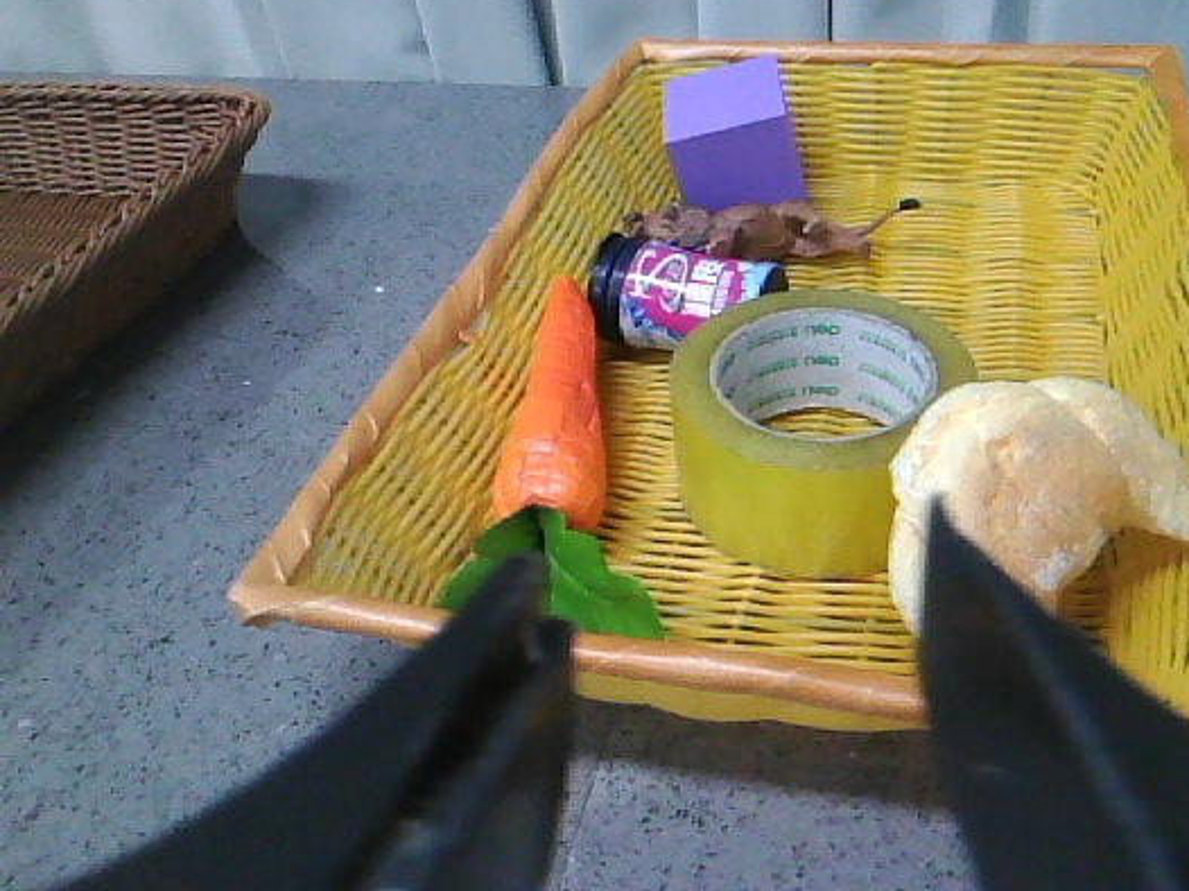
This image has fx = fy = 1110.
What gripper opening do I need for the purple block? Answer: 59 mm
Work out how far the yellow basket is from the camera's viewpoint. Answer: 542 mm
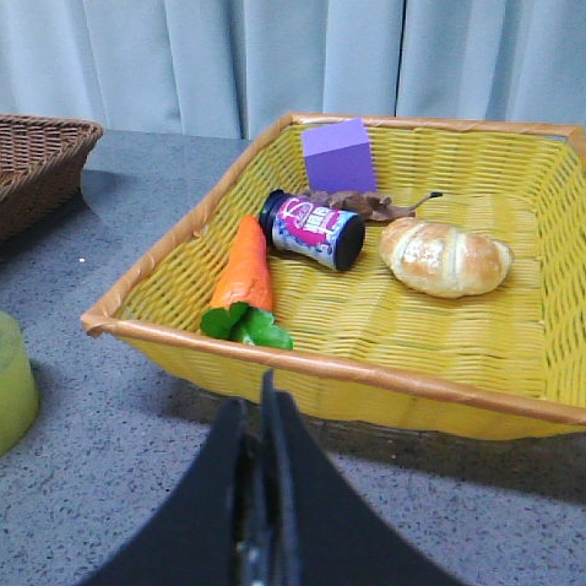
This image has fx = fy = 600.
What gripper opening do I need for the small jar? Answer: 40 mm
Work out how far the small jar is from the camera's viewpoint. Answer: 472 mm
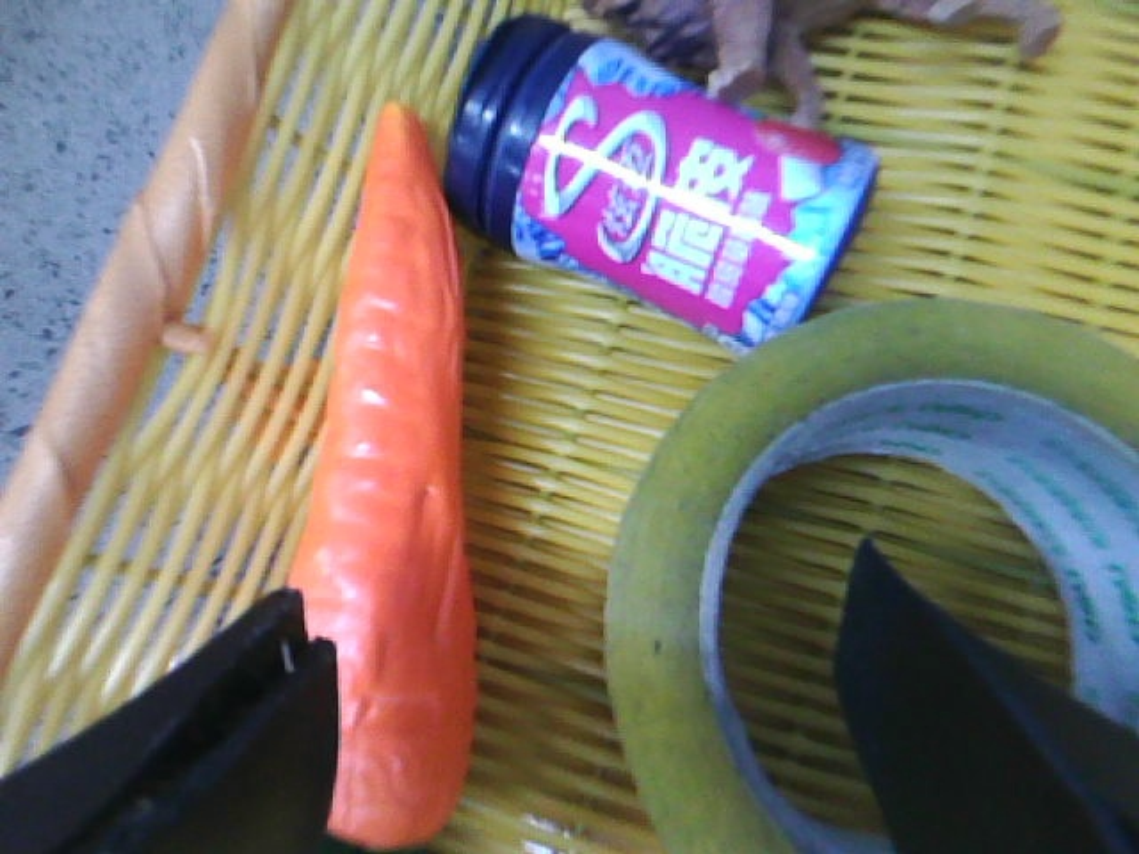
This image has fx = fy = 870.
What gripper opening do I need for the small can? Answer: 41 mm
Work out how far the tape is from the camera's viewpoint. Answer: 148 mm
